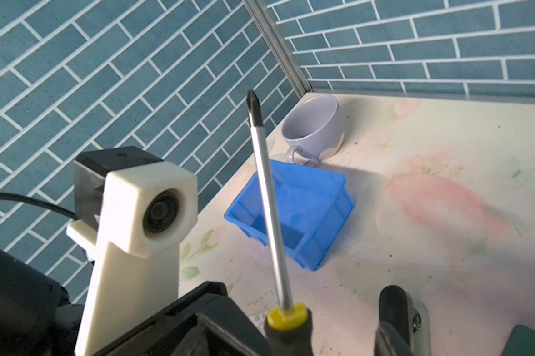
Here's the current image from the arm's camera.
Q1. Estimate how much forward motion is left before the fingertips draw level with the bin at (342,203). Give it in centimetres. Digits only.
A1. 32.8

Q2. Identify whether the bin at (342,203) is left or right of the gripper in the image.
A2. right

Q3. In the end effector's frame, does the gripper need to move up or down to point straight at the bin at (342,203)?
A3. down

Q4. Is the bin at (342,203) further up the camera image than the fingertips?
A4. yes

